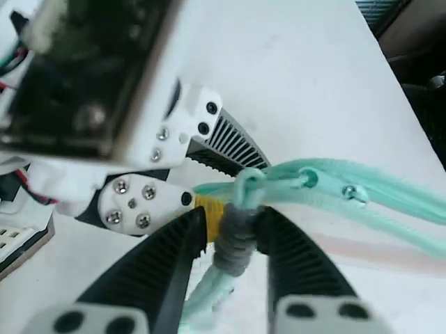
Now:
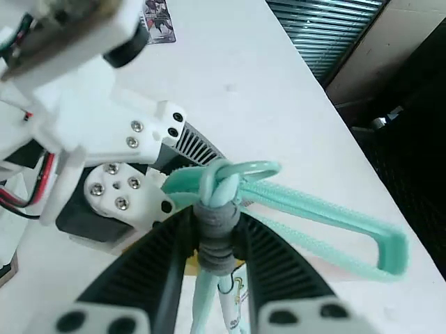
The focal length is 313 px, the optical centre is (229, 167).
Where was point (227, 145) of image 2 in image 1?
[266, 109]
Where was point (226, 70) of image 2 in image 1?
[268, 21]
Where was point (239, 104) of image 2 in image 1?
[282, 60]
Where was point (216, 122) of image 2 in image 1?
[255, 81]
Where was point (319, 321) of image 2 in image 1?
on the gripper
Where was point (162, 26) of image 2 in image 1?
out of view
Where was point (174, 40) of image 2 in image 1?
out of view
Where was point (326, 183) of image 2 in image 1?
[374, 152]
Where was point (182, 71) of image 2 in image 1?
[219, 22]
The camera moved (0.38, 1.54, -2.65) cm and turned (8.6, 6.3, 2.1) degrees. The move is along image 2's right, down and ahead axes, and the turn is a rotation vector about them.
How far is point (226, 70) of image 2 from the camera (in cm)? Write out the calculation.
Same point in image 1: (268, 21)
Lens distortion: small
Corrected for the turn = (268, 21) rotated by (-8.6, -6.3, -2.1) degrees = (228, 75)
Shift in y = 75 - 70 = 5 px, too small to triangulate
Depth: about 51.1 cm
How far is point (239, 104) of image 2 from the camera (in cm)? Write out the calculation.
Same point in image 1: (282, 60)
Lens distortion: small
Corrected for the turn = (282, 60) rotated by (-8.6, -6.3, -2.1) degrees = (243, 110)
Shift in y = 110 - 104 = 6 px, too small to triangulate
Depth: about 48.7 cm
